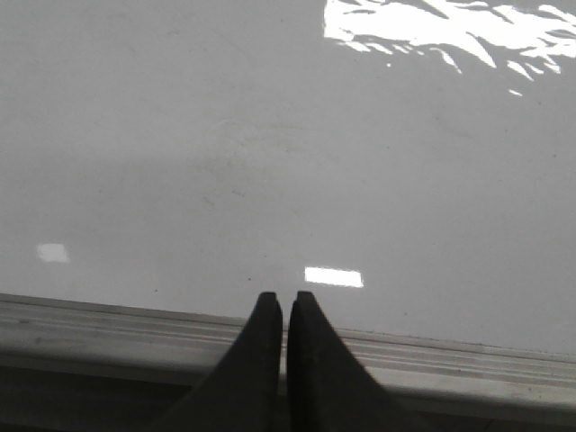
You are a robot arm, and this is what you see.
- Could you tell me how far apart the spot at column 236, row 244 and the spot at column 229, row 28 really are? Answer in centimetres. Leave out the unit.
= 8.7
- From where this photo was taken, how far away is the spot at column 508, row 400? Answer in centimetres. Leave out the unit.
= 17.0
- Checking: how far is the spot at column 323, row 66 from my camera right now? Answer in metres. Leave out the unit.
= 0.179
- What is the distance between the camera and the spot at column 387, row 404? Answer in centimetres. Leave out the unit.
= 6.8
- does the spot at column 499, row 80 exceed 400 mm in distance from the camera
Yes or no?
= No
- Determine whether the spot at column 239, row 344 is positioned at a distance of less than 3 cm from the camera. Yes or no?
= No
